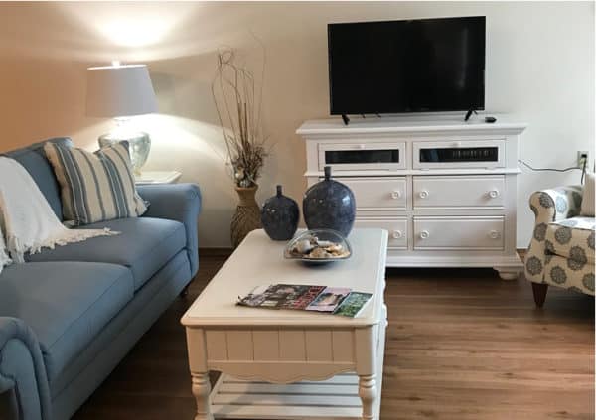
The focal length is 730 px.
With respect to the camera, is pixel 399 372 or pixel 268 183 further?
pixel 268 183

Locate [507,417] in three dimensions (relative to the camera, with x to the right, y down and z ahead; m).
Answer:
(0.73, 0.73, 2.57)

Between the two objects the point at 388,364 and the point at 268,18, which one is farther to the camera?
the point at 268,18

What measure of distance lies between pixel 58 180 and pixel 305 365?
70.7 inches

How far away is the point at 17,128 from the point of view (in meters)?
4.81

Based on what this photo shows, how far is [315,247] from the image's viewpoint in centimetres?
279

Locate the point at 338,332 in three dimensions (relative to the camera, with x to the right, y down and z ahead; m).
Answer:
(0.13, 0.38, 2.28)

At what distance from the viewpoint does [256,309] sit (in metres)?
2.37

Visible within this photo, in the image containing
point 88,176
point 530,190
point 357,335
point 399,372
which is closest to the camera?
point 357,335

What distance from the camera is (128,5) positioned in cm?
449

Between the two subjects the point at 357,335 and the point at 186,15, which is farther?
the point at 186,15

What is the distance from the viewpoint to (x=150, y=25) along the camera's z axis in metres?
4.50

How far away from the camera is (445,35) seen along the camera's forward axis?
391cm

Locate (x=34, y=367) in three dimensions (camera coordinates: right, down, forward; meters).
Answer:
(-0.77, 0.46, 2.14)

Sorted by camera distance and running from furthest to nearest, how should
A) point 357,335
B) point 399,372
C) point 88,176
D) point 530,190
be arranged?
point 530,190 → point 88,176 → point 399,372 → point 357,335

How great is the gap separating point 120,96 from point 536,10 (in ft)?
7.82

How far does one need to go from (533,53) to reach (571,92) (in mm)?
315

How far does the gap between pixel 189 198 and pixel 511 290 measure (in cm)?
174

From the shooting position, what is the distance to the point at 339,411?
254 centimetres

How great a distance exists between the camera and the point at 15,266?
289 cm

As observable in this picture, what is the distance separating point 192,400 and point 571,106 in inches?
109

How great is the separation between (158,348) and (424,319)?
1249mm

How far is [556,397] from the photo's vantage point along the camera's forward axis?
2.68 meters
